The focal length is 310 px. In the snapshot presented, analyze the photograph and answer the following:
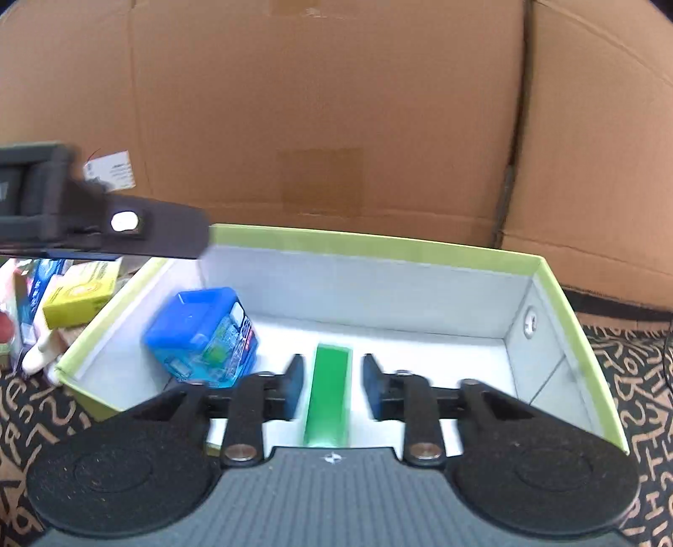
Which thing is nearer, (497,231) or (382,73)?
(382,73)

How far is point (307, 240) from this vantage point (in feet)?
0.716

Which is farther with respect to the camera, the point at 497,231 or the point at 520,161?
the point at 497,231

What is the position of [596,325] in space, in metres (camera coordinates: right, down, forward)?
(0.313, 0.051, 0.276)

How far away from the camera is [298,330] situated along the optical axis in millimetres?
252

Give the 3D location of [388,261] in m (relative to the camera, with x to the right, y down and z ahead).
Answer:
(0.036, -0.015, 0.215)

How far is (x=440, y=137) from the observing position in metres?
0.215

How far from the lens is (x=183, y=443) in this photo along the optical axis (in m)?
0.054

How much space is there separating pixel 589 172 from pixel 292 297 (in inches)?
11.30

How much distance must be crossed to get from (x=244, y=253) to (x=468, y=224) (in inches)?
7.51

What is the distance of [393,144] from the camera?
22.4cm

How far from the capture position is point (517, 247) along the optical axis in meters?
0.253

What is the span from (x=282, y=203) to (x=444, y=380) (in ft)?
0.644

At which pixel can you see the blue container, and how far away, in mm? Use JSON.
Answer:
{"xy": [202, 335], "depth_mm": 167}

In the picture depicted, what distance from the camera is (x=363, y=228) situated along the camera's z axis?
0.270 metres

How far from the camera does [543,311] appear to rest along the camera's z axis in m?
0.185

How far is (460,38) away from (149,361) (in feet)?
1.041

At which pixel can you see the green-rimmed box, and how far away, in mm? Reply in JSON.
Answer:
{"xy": [379, 246], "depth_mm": 211}

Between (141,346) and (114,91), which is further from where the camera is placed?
(114,91)

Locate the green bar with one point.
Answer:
(329, 400)
